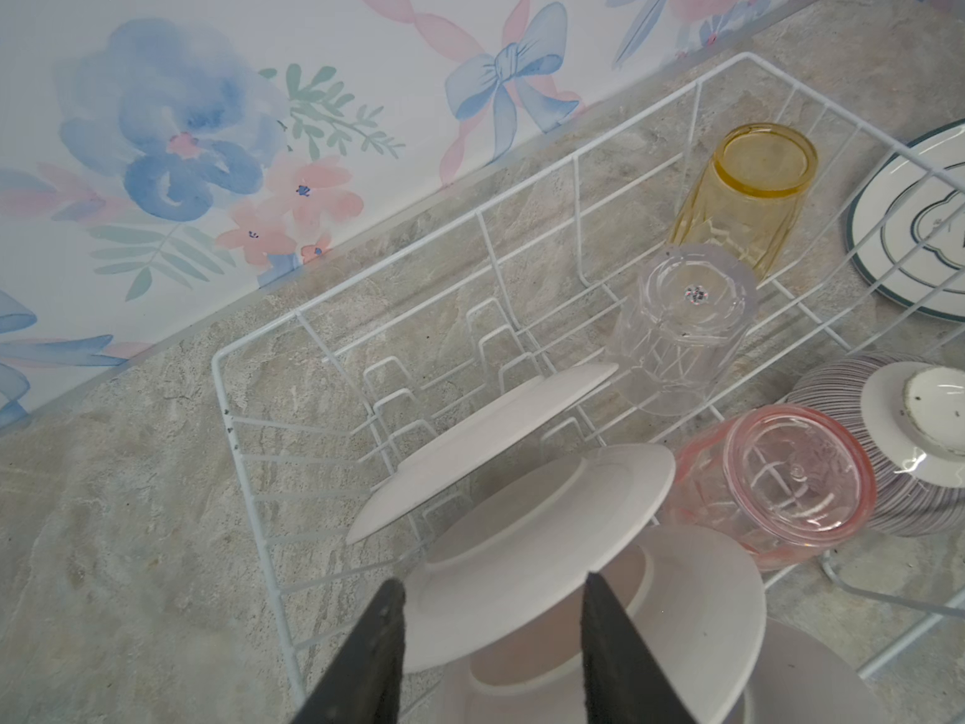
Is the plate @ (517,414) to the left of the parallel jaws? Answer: No.
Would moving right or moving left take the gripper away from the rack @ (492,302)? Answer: Left.
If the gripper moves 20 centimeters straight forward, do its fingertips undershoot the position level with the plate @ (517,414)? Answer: No.
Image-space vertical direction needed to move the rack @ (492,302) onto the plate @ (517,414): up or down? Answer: Down.
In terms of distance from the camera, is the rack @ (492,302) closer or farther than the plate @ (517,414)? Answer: Farther.
